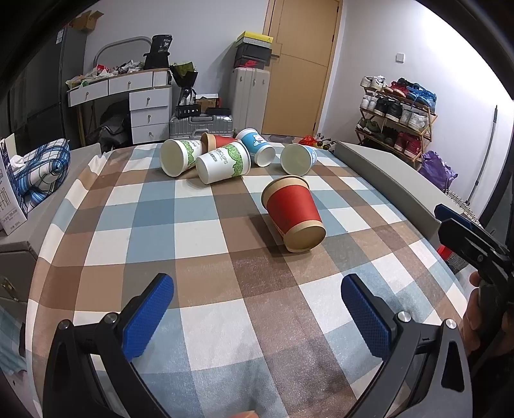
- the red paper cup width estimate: 5.6 cm
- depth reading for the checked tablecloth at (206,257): 21.7 cm
